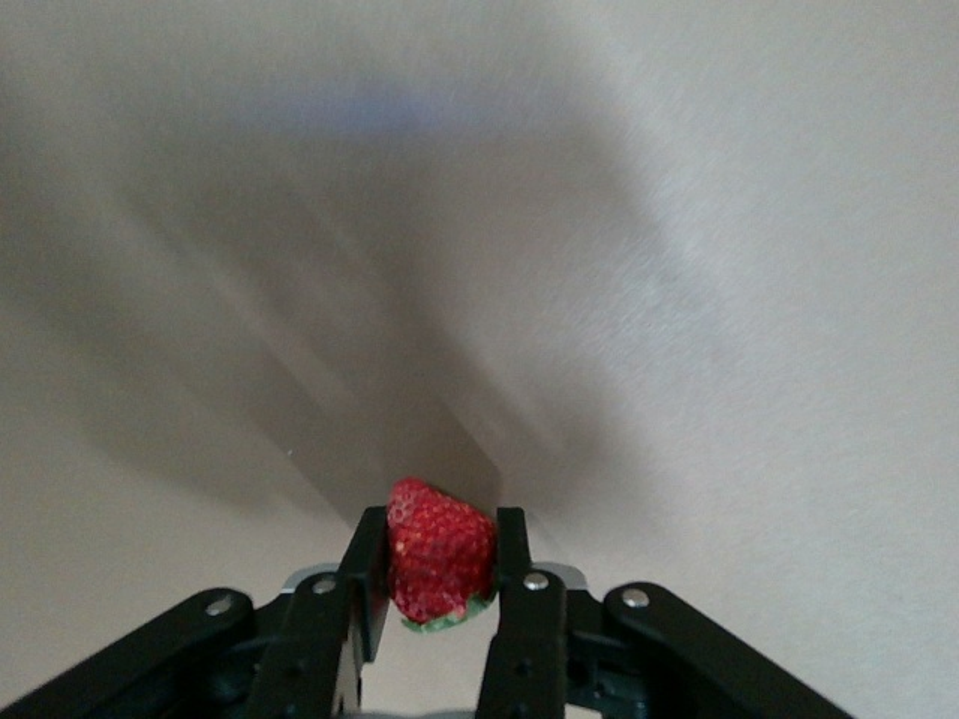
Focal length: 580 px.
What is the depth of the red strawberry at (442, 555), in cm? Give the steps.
Actual span ≈ 3.1 cm
Edge pixels: (442, 492), (442, 626)
Span in pixels = 626 - 492 = 134 px
Distance = focal length * actual span / span in pixels = 580 * 3.1 / 134 = 13.4 cm
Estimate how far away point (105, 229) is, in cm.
14.4
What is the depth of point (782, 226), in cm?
13.5
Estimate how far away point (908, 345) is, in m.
0.14
